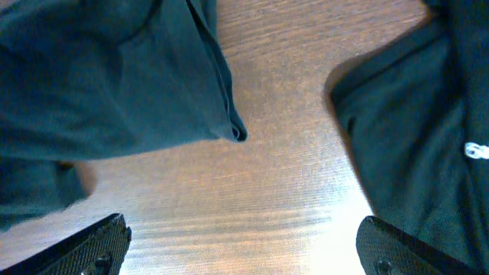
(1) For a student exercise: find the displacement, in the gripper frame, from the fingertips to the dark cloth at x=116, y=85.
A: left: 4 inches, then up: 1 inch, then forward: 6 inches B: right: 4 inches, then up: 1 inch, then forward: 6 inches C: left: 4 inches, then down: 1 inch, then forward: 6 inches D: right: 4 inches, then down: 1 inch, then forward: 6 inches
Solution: A
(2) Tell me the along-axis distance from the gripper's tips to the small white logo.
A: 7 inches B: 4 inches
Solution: B
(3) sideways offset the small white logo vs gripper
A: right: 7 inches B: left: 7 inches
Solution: A
